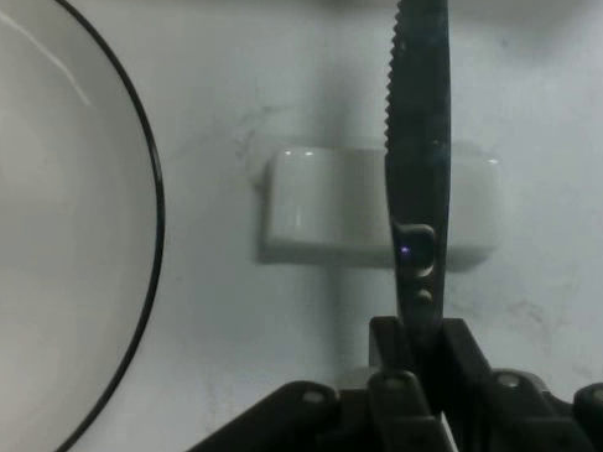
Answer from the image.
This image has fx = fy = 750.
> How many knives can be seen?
There is one knife.
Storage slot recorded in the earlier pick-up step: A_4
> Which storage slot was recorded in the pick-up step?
Slot A_4
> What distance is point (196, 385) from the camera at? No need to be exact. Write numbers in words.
twenty-three centimetres
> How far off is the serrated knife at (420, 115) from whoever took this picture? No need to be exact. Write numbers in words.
seventeen centimetres
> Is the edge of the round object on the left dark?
Yes, it has a dark rim.
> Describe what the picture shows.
A black gripper holds a serrated knife above a white surface, with a white rectangular object underneath and part of a round white dish with a dark rim on the left.
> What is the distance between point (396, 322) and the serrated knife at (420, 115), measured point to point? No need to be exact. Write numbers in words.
five centimetres
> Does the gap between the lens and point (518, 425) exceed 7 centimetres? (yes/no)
yes
